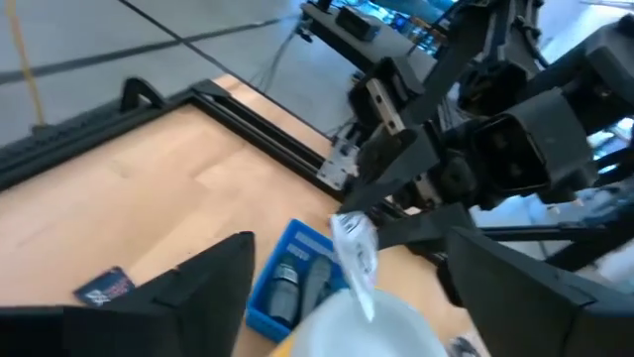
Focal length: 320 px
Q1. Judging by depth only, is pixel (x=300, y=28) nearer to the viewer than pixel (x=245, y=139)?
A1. no

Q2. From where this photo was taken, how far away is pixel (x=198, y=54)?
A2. 2434 millimetres

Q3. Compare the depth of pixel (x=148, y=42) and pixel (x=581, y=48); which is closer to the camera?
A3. pixel (x=581, y=48)

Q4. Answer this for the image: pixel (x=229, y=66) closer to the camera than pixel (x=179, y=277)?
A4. no

